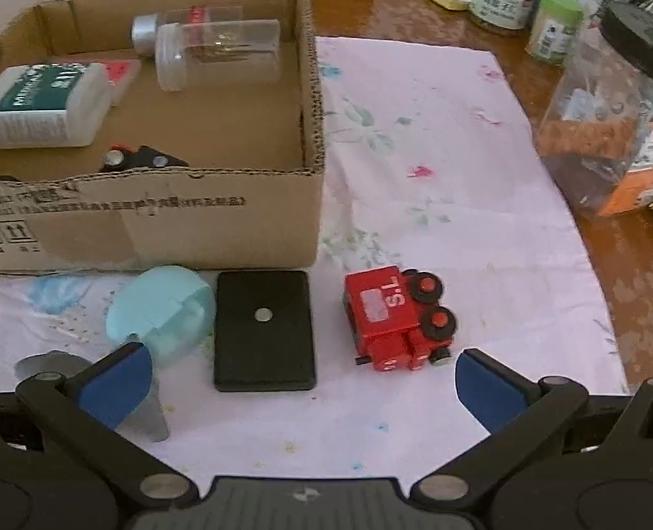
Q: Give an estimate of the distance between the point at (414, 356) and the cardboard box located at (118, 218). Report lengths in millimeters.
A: 157 millimeters.
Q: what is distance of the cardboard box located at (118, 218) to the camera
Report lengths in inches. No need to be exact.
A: 8 inches.
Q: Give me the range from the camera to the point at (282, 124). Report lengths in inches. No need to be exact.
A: 12 inches.
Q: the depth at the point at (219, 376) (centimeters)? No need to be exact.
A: 22 centimeters.
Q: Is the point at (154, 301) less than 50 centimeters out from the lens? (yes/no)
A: Yes.
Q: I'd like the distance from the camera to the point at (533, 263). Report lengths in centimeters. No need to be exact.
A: 29 centimeters.
